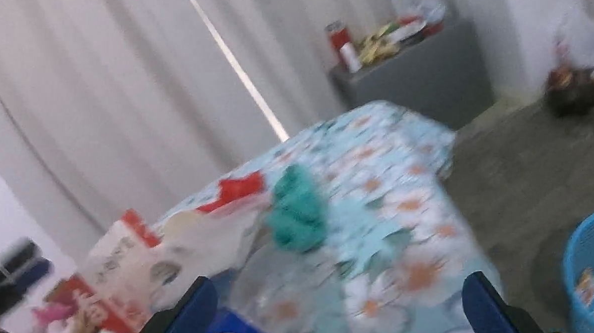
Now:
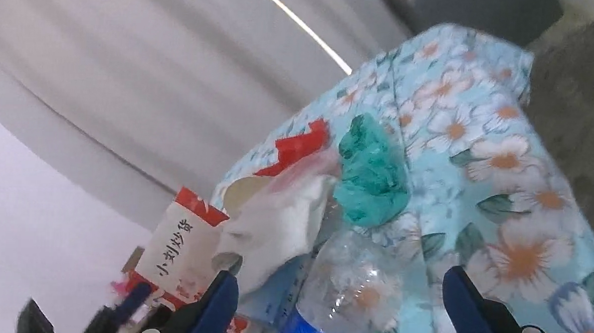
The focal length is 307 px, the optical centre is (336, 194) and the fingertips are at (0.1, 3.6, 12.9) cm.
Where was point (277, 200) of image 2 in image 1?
[216, 224]
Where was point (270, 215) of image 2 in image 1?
[209, 236]
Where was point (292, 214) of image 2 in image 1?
[227, 237]
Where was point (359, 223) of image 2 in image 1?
[285, 246]
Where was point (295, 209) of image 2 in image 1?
[230, 233]
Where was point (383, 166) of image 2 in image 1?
[310, 204]
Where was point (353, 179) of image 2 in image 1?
[285, 208]
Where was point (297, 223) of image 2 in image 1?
[231, 244]
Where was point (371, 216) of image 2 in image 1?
[296, 241]
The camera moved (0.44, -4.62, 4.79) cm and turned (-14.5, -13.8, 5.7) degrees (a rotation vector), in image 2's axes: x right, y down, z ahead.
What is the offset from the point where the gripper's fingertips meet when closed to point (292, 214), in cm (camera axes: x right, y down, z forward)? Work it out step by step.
In image 1: (227, 237)
Lens distortion: small
Without the rotation = (227, 237) rotated by (14.5, 13.8, -5.7) degrees = (306, 165)
Shift in y = 165 - 214 = -49 px
Pixels from centre = 165 - 194 = -29 px
Depth = (focal length * move down - pixels from centre * move ahead) / shift = (307 * (-4.62) - (-29) * 4.79) / (-49) = (-1418.34 - (-138.91)) / (-49) = -1279.43 / (-49) = 26.1 cm
Right of the camera = (x - centre x) * depth / focal length = (292 - 336) * 26.1 / 307 = -3.7 cm
Down from the camera = (y - centre y) * depth / focal length = (214 - 194) * 26.1 / 307 = 1.7 cm
From the fingertips = (right, down, depth) - fingertips = (-3.7, 1.7, 26.1) - (0.1, 3.6, 12.9) = (-3.8, -1.9, 13.2) cm
Would the fingertips close on that exact spot? no
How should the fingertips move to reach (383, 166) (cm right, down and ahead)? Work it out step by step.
In image 1: (310, 204)
Lens distortion: small
Without the rotation = (310, 204) rotated by (14.5, 13.8, -5.7) degrees = (382, 124)
Shift in y = 124 - 166 = -42 px
Pixels from centre = 124 - 194 = -70 px
Depth = (focal length * move down - pixels from centre * move ahead) / shift = (307 * (-4.62) - (-70) * 4.79) / (-42) = (-1418.34 - (-335.3)) / (-42) = -1083.04 / (-42) = 25.8 cm
Right of the camera = (x - centre x) * depth / focal length = (383 - 336) * 25.8 / 307 = 3.9 cm
Down from the camera = (y - centre y) * depth / focal length = (166 - 194) * 25.8 / 307 = -2.4 cm
From the fingertips = (right, down, depth) - fingertips = (3.9, -2.4, 25.8) - (0.1, 3.6, 12.9) = (3.8, -6.0, 12.9) cm
Would the fingertips close on that exact spot? no
